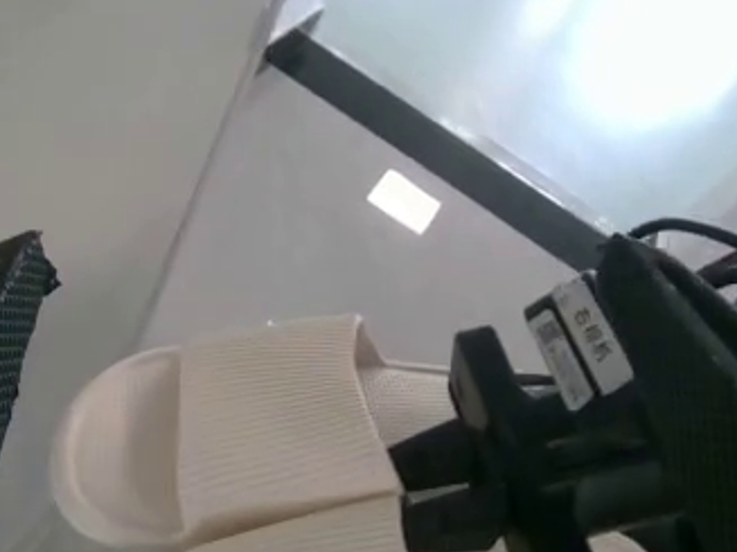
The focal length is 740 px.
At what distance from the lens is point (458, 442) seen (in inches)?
11.70

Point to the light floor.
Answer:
[609,25]

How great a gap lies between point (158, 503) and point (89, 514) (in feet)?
0.083

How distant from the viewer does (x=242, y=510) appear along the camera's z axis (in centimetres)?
25.4

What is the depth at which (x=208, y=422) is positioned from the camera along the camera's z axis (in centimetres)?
27.2

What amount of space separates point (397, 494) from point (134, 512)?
9.6cm

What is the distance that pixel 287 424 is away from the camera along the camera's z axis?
0.900ft

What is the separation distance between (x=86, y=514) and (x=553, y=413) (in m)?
0.175

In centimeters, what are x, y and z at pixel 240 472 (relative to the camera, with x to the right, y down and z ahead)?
(-4.7, 7.0, 26.1)

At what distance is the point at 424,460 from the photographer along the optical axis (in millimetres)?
292

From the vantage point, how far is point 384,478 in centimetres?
26.3

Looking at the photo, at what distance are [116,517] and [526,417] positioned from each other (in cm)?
15.5

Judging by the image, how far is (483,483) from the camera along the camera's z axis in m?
0.281

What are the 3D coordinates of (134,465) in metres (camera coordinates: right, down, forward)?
(-0.088, 0.071, 0.268)

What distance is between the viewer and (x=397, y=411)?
348 millimetres
